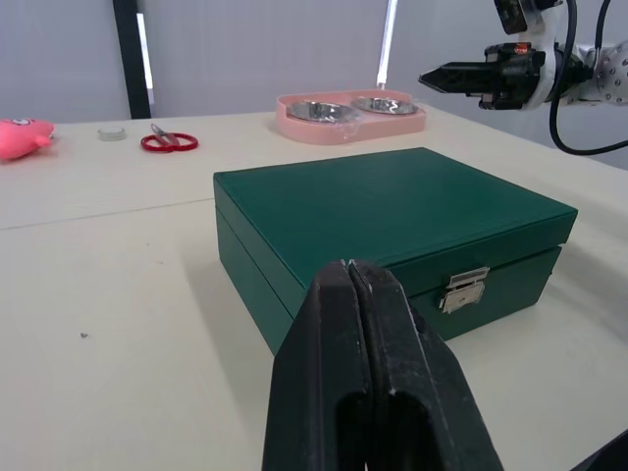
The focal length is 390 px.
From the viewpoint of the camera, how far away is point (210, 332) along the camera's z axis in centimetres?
28.0

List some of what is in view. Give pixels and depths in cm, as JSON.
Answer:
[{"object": "small silver clasp", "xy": [464, 289], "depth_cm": 24.8}]

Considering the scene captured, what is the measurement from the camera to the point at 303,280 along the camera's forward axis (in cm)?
20.0

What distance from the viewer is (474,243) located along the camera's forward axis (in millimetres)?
239

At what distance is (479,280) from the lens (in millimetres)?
255

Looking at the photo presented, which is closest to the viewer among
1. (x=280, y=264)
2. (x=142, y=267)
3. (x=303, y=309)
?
(x=303, y=309)

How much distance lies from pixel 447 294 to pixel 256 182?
0.546ft

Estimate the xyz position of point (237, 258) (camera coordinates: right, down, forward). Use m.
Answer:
(-0.057, 0.019, 0.297)

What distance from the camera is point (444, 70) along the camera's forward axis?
0.365 metres

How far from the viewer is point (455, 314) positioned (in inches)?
10.50

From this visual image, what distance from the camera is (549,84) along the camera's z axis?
13.89 inches

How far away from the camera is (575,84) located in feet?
1.212

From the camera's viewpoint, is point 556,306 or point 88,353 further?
point 556,306

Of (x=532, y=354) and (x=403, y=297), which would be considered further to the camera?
(x=532, y=354)

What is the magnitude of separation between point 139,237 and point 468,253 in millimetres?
304

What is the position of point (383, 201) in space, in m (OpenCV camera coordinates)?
(0.052, -0.024, 0.286)

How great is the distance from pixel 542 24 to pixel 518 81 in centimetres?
5.1

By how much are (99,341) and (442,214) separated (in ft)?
0.825
